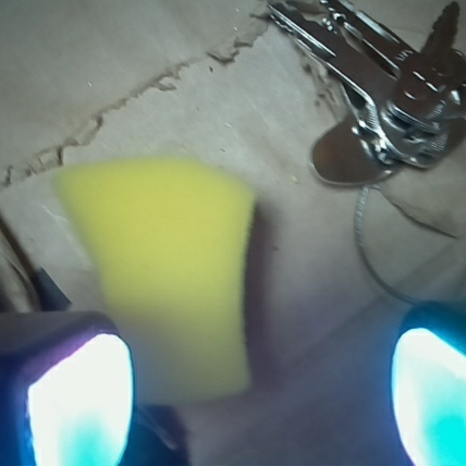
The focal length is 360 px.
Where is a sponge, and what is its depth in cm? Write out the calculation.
Pixel: (162, 225)
Edge pixels: (155, 159), (155, 403)
Span in the image = 403 − 159 = 244 px
Actual span ≈ 5.4 cm
Distance = focal length × actual span ÷ span in the image = 360 × 5.4 ÷ 244 = 8.0 cm
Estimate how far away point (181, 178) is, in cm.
8.1
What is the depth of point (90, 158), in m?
0.106
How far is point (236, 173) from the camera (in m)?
0.106
